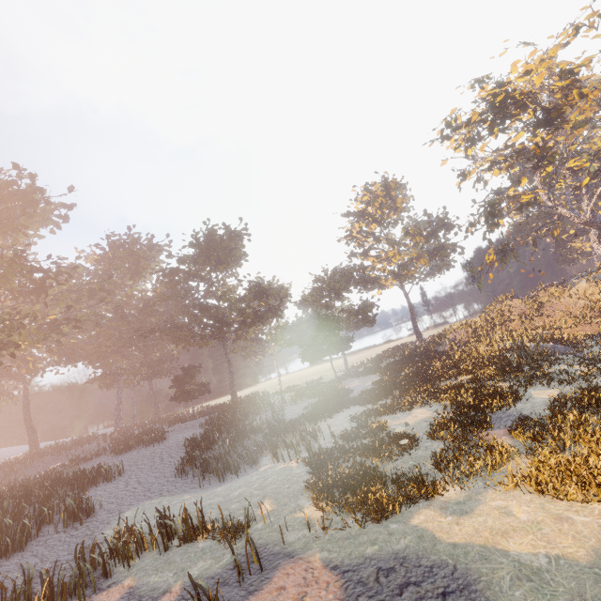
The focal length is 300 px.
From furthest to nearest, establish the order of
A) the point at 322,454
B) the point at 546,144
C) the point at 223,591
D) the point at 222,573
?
1. the point at 546,144
2. the point at 322,454
3. the point at 222,573
4. the point at 223,591

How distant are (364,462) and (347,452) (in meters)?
2.52

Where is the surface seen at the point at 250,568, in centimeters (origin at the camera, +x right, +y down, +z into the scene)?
(-142, 758, 850)

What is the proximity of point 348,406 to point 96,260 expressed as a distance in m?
47.4

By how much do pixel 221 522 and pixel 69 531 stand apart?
9.52 meters

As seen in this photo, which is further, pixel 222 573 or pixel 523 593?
pixel 222 573

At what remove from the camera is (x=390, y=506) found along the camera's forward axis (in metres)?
8.86

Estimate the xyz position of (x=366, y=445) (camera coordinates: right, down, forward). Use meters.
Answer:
(3.13, 6.86, 14.21)

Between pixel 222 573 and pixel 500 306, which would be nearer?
pixel 222 573

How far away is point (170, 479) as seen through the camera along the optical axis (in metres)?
20.5

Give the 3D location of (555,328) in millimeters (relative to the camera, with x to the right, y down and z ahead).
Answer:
(26805, 2913, 31594)

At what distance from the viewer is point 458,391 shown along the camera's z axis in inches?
716

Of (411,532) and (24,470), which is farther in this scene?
(24,470)

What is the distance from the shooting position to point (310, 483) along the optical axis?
11883 millimetres

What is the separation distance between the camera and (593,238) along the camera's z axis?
122ft

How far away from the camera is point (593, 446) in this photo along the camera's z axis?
9.02 metres

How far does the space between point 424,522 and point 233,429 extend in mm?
23398

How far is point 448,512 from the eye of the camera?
845cm

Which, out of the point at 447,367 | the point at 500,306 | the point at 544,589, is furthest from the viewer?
the point at 500,306

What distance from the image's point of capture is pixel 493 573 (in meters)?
6.18

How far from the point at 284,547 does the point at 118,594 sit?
522cm

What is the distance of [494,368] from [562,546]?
58.3 feet

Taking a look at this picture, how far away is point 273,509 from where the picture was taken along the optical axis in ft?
37.3
